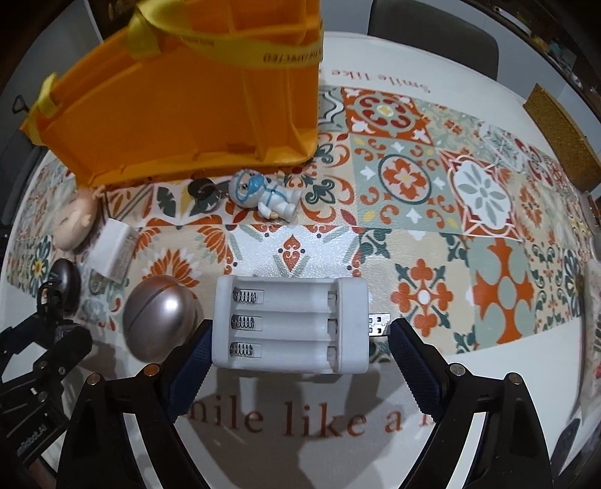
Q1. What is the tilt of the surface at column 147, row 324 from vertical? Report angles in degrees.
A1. 81

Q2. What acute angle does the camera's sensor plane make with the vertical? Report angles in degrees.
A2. 68

